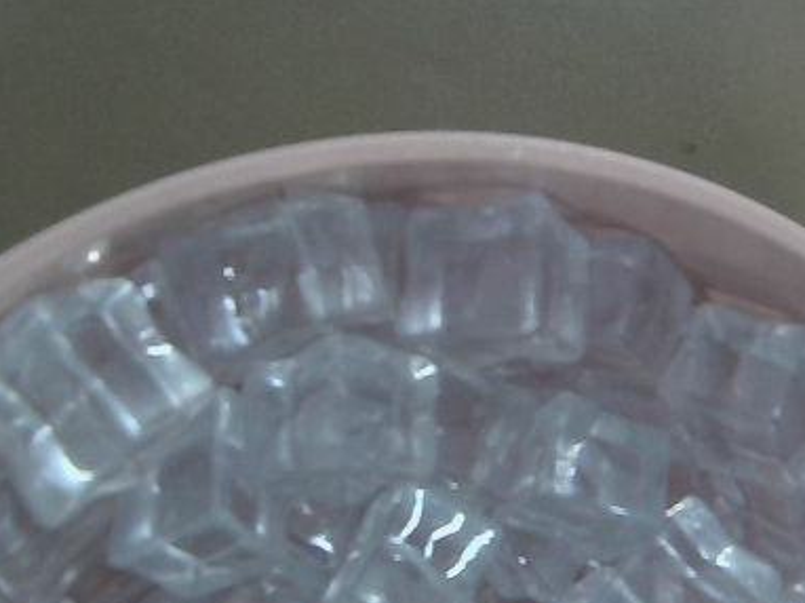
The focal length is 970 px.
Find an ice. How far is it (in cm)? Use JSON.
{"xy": [76, 382], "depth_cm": 14.2}
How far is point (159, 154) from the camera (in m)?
0.21
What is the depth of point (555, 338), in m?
0.16
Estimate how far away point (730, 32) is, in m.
0.23
